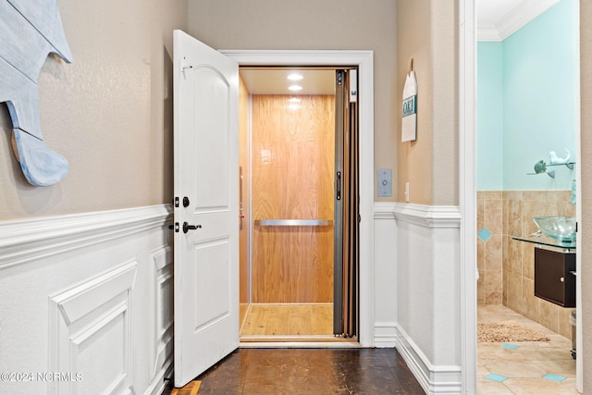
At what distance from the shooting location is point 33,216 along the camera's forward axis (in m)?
1.24

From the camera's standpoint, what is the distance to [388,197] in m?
3.27

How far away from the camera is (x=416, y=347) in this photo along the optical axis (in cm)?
274

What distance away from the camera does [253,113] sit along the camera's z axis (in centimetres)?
483

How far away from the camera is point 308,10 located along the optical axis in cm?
325

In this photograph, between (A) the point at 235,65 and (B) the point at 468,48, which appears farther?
(A) the point at 235,65

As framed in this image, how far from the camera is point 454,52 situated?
244cm

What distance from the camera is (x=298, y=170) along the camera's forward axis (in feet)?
15.8

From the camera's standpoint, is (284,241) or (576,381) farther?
(284,241)

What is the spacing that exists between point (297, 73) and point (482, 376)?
270cm

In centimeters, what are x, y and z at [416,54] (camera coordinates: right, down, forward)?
(72, -86, 274)

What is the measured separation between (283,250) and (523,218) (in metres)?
2.33

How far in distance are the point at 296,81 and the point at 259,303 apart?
2.29m

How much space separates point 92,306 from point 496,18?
4.32 meters

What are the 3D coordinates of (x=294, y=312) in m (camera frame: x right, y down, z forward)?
(-0.01, 1.12, 4.45)

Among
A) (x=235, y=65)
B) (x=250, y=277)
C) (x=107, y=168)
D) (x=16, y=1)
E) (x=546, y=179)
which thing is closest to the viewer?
(x=16, y=1)

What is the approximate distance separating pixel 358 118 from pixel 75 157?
218cm

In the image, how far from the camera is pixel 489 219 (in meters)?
4.52

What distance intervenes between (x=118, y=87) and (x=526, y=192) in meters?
3.62

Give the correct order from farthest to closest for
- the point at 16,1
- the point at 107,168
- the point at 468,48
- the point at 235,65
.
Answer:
1. the point at 235,65
2. the point at 468,48
3. the point at 107,168
4. the point at 16,1

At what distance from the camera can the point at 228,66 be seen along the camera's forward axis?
3014 millimetres

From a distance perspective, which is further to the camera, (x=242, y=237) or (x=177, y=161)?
(x=242, y=237)

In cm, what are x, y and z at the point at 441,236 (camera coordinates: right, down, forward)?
(78, 21, 245)
